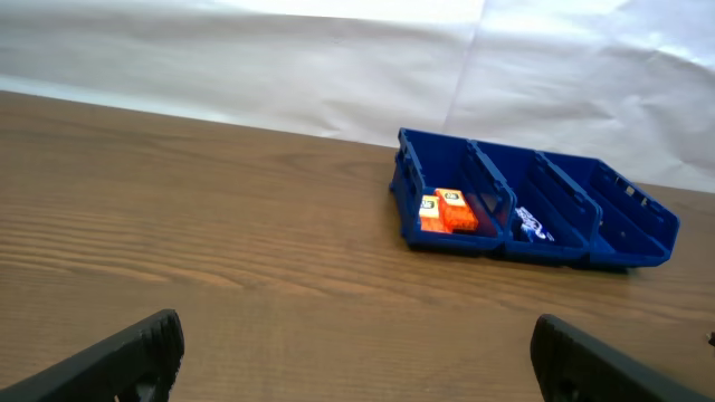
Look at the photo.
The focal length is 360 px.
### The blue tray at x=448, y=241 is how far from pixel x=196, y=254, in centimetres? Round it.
Best guess: 25 cm.

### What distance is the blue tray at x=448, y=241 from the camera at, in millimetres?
I'd estimate 374 mm.

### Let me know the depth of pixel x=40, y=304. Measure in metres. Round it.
It's about 0.26 m away.

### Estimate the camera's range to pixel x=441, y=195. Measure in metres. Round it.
0.43 m, roughly.

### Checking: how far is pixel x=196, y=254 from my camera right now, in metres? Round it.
The depth is 0.33 m.

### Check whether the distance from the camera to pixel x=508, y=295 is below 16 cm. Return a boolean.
false

